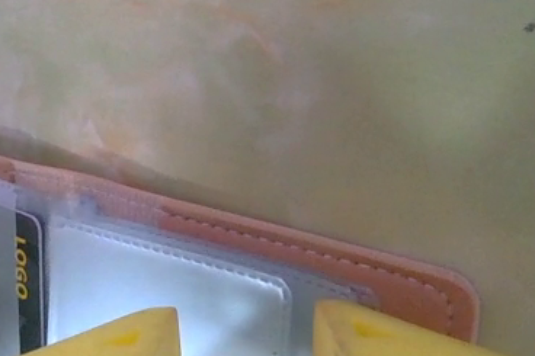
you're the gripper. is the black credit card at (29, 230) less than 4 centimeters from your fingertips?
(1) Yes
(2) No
2

